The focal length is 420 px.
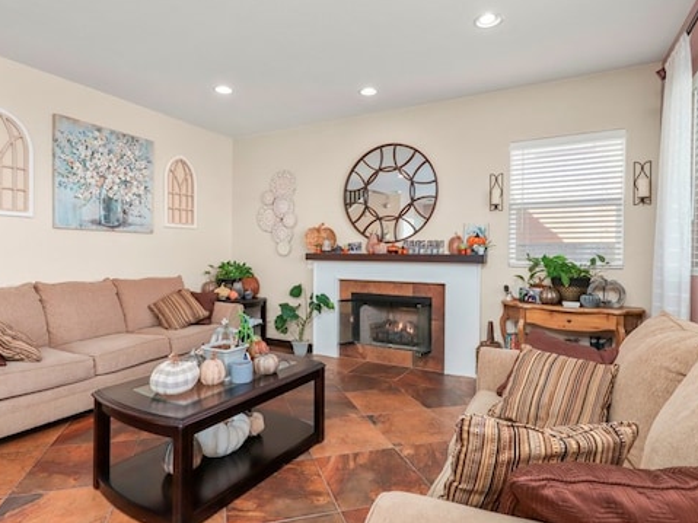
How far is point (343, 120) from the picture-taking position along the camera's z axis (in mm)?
4766

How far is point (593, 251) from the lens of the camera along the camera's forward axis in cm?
377

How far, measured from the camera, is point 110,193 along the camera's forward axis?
3.98 m

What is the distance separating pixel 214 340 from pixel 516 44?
2.90 metres

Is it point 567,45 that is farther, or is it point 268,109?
point 268,109

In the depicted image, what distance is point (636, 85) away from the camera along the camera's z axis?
11.8 feet

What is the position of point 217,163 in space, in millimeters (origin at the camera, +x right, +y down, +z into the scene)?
(-1681, -1248, 5265)

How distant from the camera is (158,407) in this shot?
6.00 ft

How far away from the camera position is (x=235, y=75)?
3.51 m

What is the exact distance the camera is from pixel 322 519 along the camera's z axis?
6.18 ft

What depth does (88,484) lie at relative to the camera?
6.79 feet

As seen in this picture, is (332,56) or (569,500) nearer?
(569,500)

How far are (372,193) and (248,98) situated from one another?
1.61m

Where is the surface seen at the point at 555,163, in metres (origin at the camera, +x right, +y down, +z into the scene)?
(1.83, -0.88, 3.89)

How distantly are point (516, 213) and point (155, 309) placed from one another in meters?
3.55

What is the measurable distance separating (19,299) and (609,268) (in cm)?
476

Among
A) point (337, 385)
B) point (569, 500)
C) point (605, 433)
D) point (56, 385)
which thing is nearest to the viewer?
point (569, 500)

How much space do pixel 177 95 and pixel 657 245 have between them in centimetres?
413

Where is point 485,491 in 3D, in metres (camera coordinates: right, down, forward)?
(0.31, 0.53, 1.00)

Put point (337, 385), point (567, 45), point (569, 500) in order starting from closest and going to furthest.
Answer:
1. point (569, 500)
2. point (567, 45)
3. point (337, 385)

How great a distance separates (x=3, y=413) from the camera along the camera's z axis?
2396 mm

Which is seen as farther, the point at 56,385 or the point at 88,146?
the point at 88,146

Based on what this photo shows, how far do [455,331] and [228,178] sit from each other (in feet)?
11.1
